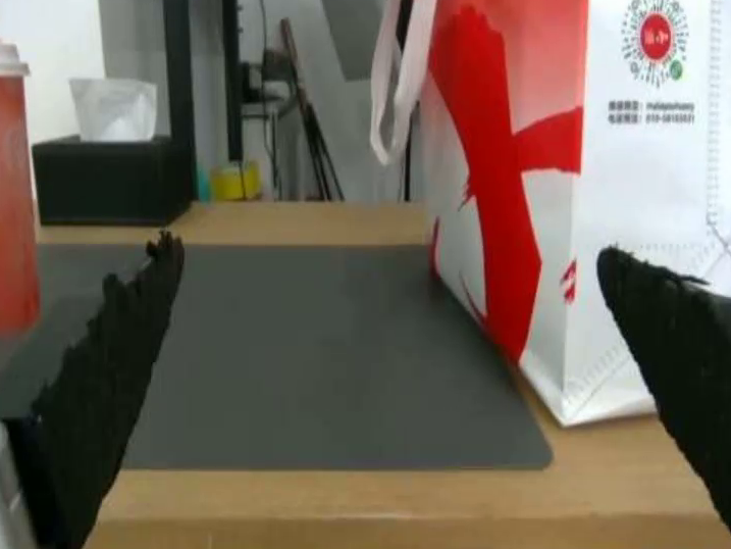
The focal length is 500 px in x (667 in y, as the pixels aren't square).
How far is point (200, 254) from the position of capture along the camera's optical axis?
639mm

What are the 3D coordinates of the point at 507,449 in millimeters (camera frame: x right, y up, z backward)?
(93, -86, -333)

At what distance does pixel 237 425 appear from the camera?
13.56 inches

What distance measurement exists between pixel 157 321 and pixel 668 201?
12.64 inches

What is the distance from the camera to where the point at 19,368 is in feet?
0.25

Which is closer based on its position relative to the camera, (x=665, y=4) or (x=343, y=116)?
(x=665, y=4)

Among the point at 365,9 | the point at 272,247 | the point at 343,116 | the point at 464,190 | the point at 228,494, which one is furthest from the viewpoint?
the point at 343,116

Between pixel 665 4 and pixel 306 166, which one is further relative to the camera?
pixel 306 166

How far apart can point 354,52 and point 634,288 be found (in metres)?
2.09

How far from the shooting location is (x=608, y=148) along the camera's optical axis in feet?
1.01

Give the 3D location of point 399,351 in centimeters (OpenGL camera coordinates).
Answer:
(2.9, -5.1, -44.2)

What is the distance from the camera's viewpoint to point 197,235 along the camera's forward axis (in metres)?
0.71

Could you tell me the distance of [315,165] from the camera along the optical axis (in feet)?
9.42

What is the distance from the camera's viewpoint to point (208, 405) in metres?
0.36

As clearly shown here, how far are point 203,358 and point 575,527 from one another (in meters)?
0.29

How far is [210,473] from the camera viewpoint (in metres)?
0.30

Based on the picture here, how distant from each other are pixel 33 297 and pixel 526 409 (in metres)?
0.44

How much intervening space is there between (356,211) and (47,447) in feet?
2.53

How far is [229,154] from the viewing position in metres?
1.54

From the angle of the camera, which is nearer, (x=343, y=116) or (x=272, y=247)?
(x=272, y=247)

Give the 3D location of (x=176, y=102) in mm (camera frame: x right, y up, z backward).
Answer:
(-388, 265, -995)

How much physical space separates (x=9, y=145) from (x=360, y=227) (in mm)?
457

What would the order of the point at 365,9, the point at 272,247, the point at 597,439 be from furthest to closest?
the point at 365,9 → the point at 272,247 → the point at 597,439
